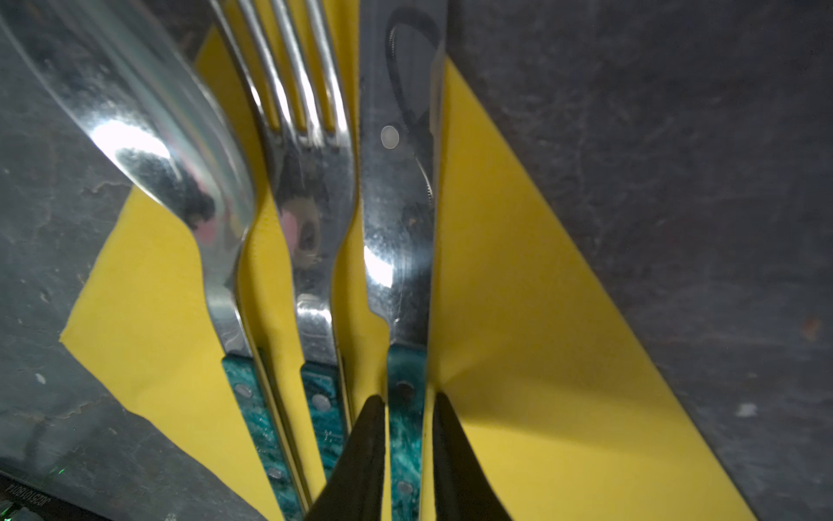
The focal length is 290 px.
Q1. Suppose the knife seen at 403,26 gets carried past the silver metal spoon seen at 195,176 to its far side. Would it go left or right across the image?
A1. left

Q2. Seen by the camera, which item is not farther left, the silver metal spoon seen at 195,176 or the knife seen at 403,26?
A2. the knife

